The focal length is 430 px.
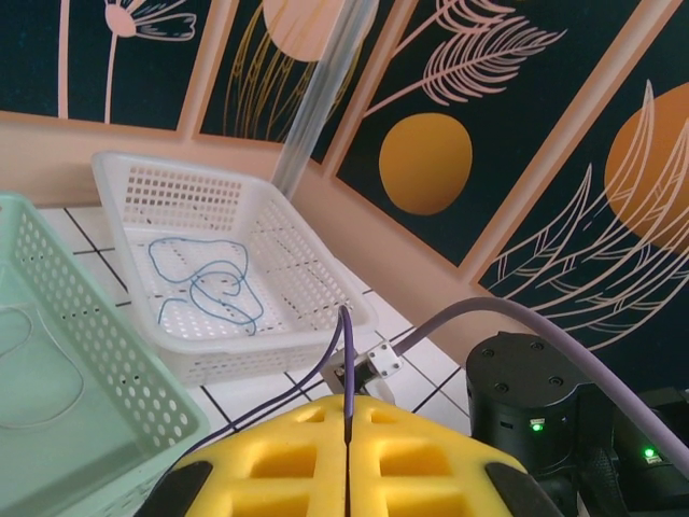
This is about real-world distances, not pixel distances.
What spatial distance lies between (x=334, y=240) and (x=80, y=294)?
54.7cm

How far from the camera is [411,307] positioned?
802mm

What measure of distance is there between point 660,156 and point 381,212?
43.1cm

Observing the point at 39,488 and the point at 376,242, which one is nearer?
the point at 39,488

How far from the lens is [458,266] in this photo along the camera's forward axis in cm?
73.6

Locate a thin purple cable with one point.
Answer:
(349, 361)

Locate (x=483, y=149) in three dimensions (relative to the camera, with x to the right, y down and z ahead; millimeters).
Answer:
(228, -180, 685)

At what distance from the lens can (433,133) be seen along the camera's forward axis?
0.73 metres

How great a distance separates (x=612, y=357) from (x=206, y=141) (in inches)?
28.55

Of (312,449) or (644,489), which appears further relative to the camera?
(644,489)

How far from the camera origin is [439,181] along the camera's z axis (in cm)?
73.7

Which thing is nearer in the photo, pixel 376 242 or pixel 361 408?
pixel 361 408

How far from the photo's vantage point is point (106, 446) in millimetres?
349

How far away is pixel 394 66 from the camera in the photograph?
2.479ft

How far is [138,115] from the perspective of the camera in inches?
24.13

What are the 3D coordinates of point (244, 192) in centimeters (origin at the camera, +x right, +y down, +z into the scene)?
(-15.3, -10.8, 67.0)

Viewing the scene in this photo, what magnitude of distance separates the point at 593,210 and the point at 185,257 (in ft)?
1.92

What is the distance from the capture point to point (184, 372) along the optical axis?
0.39 metres
